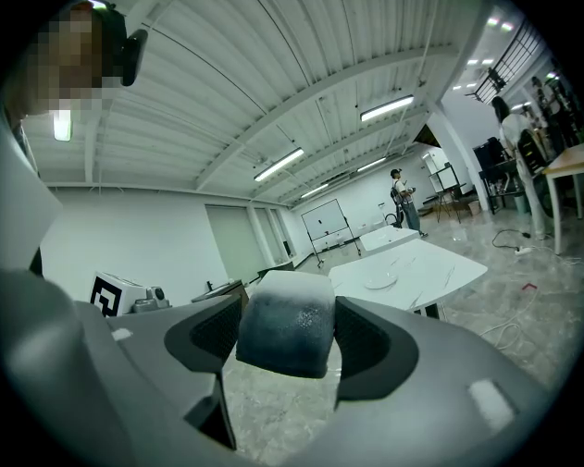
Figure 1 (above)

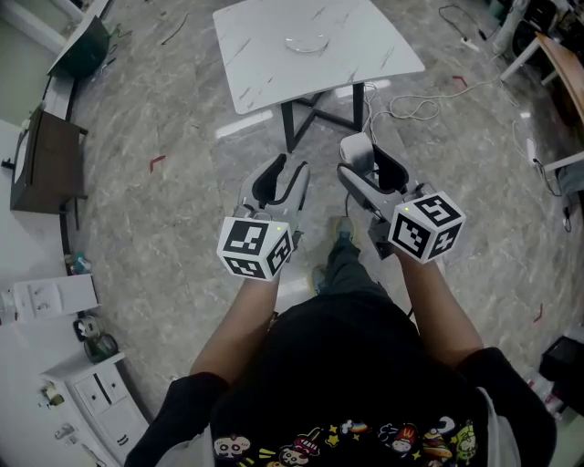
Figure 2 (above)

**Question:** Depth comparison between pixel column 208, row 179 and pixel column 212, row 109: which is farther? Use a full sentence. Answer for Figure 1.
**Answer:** Measured from the camera, the farther of pixel column 208, row 179 and pixel column 212, row 109 is pixel column 208, row 179.

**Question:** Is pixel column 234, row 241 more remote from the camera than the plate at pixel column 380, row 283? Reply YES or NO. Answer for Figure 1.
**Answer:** YES

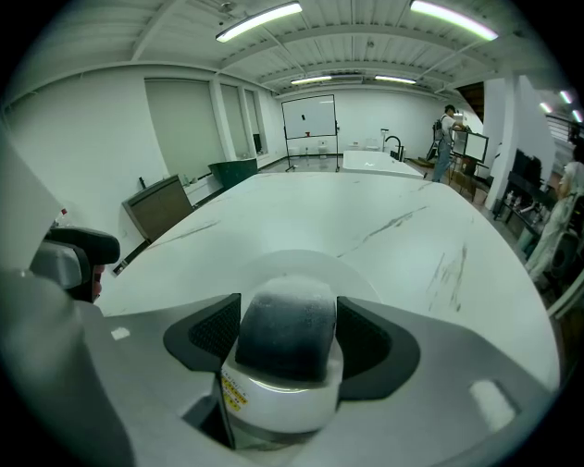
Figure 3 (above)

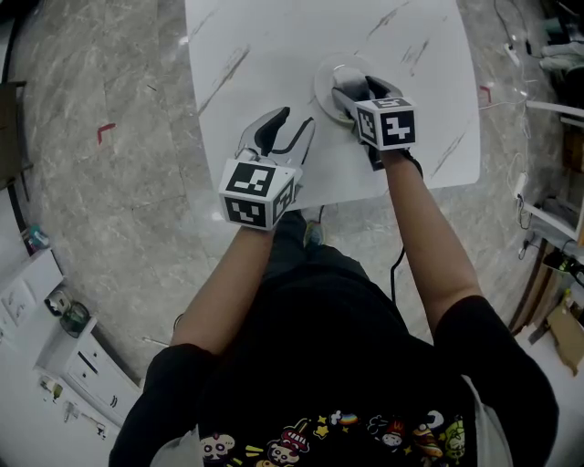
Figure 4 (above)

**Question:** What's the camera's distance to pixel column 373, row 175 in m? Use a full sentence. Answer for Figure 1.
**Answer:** The picture puts pixel column 373, row 175 at a depth of 4.5 m.

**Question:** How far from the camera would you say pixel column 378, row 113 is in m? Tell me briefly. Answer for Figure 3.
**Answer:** Pixel column 378, row 113 sits 3.2 m from the camera.

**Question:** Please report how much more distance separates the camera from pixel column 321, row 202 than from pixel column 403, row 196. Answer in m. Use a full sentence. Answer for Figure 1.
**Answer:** The depth of pixel column 321, row 202 exceeds that of pixel column 403, row 196 by 2.5 m.

